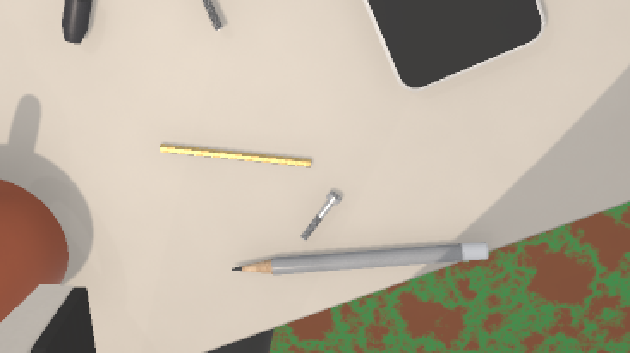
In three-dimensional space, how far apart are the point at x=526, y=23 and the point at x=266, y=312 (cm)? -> 20.7 centimetres or so.
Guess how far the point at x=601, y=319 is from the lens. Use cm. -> About 132.5 centimetres from the camera.
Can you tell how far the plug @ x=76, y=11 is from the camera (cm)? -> It's about 32.8 centimetres away.
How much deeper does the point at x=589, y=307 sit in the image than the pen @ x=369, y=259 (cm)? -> Looks like 95.1 centimetres.
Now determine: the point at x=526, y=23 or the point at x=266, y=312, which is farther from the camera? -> The point at x=266, y=312 is further away.
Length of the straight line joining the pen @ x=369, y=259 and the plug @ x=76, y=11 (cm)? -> Around 18.8 centimetres, point to point.
